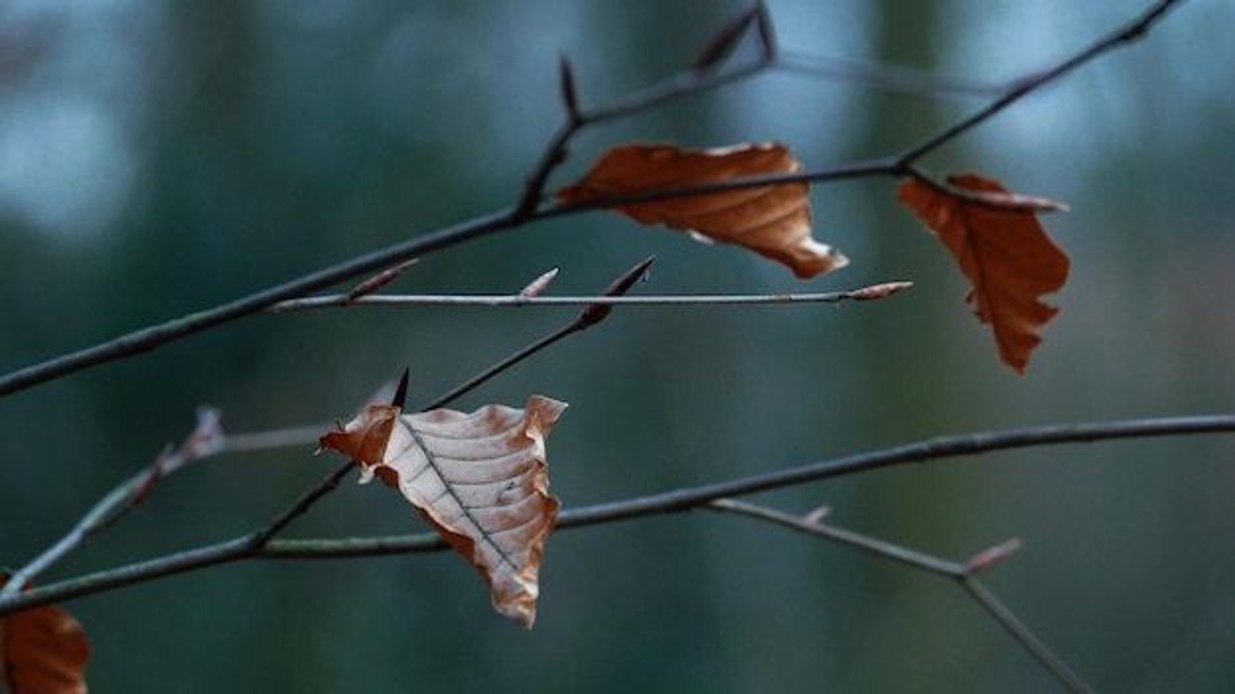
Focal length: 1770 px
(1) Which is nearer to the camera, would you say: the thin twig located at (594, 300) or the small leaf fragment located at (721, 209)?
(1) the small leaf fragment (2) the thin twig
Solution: 2
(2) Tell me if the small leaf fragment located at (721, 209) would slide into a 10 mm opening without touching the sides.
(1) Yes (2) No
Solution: 2
